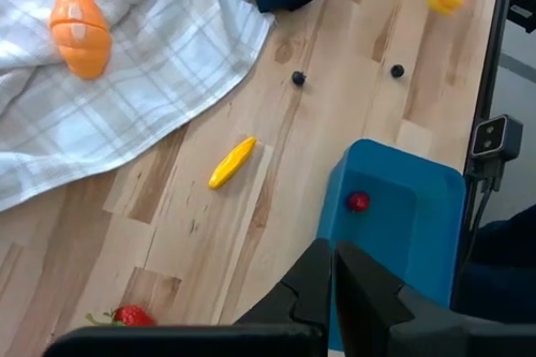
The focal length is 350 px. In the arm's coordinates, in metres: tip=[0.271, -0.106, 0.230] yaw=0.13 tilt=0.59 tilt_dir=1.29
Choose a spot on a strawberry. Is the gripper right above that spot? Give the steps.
Strawberry: pixel (130, 315)
Where the gripper would land: (252, 260)
Error right in the image ≈ -0.105 m
Error up in the image ≈ -0.048 m
Image right, in the arm's axes = (cos(yaw), sin(yaw)) = (cos(0.13), sin(0.13)) = (0.992, 0.130)
Image up, in the arm's axes = (-sin(yaw), cos(yaw)) = (-0.130, 0.992)
Move = error right * image right + error up * image up = -0.105 * (0.992, 0.130) + (-0.048) * (-0.130, 0.992) = (-0.098, -0.061) m
Goal = tip + move = (0.271, -0.106) + (-0.098, -0.061) = (0.173, -0.167) m
Length of the move = sqrt((-0.098)^2 + (-0.061)^2) = 0.115 m
Lined up (within 0.02 m)? 0.115 >= 0.02, so no
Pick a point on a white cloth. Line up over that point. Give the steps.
White cloth: pixel (54, 128)
Where the gripper would land: (252, 260)
Error right in the image ≈ -0.182 m
Error up in the image ≈ 0.117 m
Image right, in the arm's axes = (cos(yaw), sin(yaw)) = (cos(0.13), sin(0.13)) = (0.992, 0.130)
Image up, in the arm's axes = (-sin(yaw), cos(yaw)) = (-0.130, 0.992)
Move = error right * image right + error up * image up = -0.182 * (0.992, 0.130) + 0.117 * (-0.130, 0.992) = (-0.196, 0.092) m
Goal = tip + move = (0.271, -0.106) + (-0.196, 0.092) = (0.075, -0.014) m
Length of the move = sqrt((-0.196)^2 + 0.092^2) = 0.217 m
Lined up before moving (within 0.02 m)? 0.217 >= 0.02, so no
